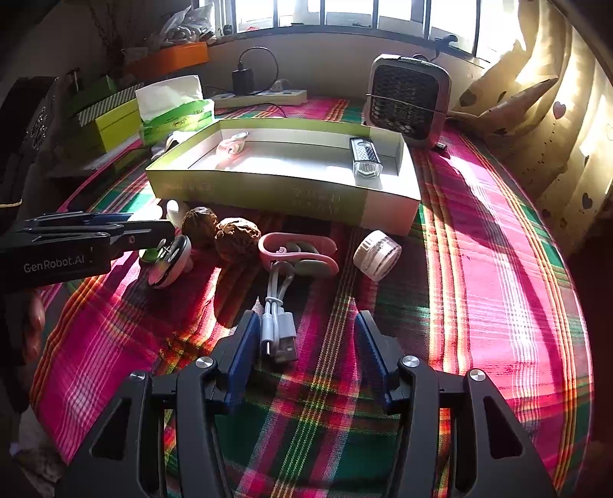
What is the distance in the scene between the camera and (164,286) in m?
0.13

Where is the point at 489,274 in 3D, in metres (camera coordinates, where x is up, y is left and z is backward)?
(-0.014, -0.147, -0.145)

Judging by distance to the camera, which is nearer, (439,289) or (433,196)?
(439,289)

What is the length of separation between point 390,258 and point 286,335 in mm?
71

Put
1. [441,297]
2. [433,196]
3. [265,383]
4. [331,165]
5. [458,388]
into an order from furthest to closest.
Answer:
[331,165]
[433,196]
[441,297]
[265,383]
[458,388]

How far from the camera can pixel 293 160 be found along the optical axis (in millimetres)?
245

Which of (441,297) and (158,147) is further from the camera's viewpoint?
(158,147)

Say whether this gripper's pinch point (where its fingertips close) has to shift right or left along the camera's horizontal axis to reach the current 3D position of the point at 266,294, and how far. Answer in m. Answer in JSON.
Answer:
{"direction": "left", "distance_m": 0.024}

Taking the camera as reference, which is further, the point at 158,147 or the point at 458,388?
the point at 158,147

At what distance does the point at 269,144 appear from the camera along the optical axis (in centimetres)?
27.6

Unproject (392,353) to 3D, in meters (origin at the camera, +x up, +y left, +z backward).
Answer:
(-0.037, -0.034, -0.081)

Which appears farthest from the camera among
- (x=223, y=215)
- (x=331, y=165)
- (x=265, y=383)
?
(x=331, y=165)

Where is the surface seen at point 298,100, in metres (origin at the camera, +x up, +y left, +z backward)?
(0.340, 0.013, -0.434)

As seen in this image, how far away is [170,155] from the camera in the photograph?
0.21 meters

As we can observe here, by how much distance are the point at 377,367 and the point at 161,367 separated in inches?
4.50

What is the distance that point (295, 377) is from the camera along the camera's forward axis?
10.7 cm

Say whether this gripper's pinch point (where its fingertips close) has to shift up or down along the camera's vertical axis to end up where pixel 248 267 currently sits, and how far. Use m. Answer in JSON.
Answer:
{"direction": "up", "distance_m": 0.030}

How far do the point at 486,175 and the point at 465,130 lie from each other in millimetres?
277

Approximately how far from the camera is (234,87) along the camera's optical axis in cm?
44.6

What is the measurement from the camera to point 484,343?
0.11 metres

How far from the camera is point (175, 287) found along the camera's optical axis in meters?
0.14

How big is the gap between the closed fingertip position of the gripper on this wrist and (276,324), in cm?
2.2

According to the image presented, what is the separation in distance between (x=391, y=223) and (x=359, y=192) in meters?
0.03

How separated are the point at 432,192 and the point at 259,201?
6.86 inches

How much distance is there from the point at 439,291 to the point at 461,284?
0.02m

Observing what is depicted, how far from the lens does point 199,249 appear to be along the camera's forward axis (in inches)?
6.42

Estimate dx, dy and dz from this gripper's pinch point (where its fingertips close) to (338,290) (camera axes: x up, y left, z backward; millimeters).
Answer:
(16, -19, -12)
